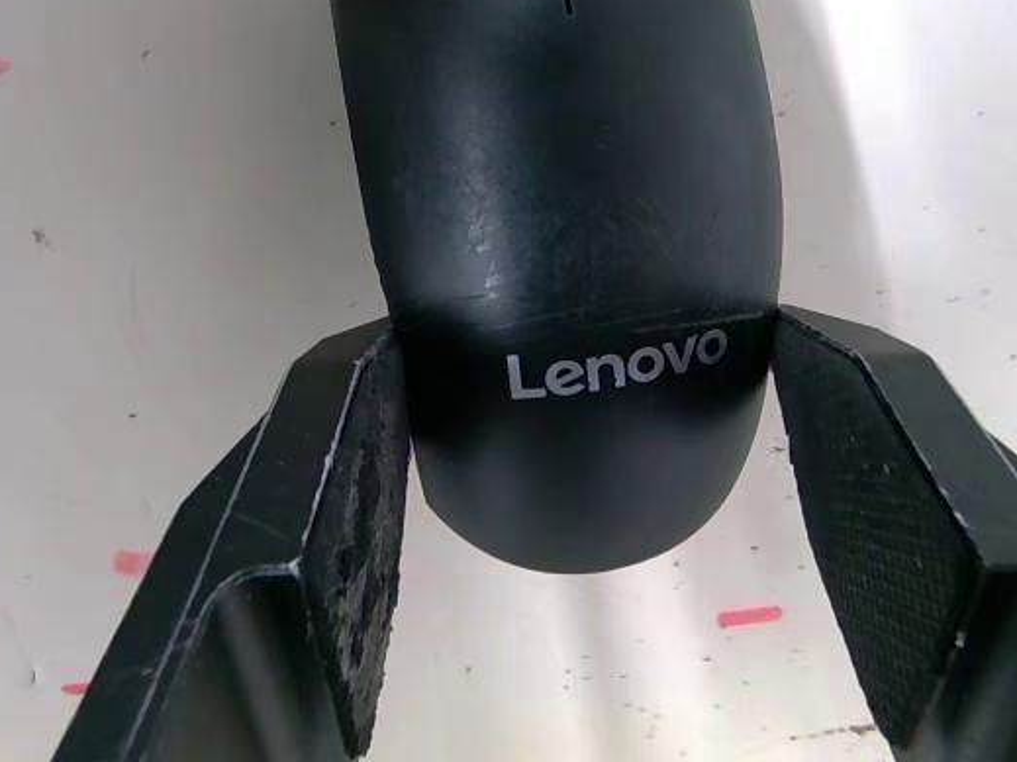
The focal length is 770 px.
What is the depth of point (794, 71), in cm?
14.6
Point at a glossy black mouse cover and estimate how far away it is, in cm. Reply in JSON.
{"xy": [557, 91], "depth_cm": 8.6}
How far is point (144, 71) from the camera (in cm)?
14.1
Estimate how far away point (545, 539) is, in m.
0.092
